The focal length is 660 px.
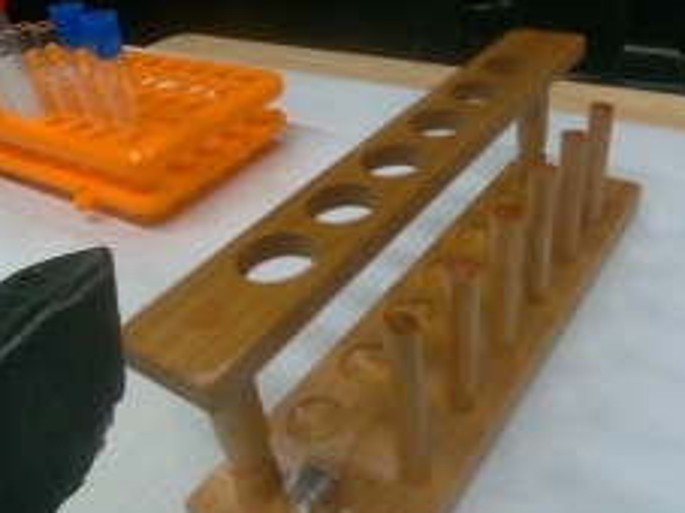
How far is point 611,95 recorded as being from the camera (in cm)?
47.7

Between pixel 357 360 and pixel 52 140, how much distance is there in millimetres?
235

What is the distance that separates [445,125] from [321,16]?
1521 mm

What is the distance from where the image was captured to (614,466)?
0.206 metres

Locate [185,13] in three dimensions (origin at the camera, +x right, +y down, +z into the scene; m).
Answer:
(-0.357, -0.556, 1.498)

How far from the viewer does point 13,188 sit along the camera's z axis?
0.432 m

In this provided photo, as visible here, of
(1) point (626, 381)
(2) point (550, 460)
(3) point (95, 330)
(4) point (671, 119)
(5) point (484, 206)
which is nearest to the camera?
(3) point (95, 330)

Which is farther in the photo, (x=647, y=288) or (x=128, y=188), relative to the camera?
(x=128, y=188)

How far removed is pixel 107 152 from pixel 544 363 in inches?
9.51

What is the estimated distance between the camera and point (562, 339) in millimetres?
256

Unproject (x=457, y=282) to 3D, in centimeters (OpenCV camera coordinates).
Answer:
(3.2, 0.7, 18.2)

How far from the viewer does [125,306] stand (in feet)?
1.023

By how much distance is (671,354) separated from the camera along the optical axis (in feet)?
0.789

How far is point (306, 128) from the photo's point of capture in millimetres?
449

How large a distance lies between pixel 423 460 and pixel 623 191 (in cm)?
18.3

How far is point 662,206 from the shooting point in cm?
32.0

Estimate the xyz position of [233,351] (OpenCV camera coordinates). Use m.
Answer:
(-0.024, 0.022, 0.151)

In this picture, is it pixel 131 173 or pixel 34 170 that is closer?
pixel 131 173

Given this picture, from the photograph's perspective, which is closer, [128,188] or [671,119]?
[128,188]

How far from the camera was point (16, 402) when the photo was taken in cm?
6.7

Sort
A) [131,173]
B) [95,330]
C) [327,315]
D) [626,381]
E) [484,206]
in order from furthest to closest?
[131,173], [484,206], [327,315], [626,381], [95,330]

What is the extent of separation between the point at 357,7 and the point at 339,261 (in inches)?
61.91

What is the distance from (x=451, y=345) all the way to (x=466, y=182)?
18.1 cm
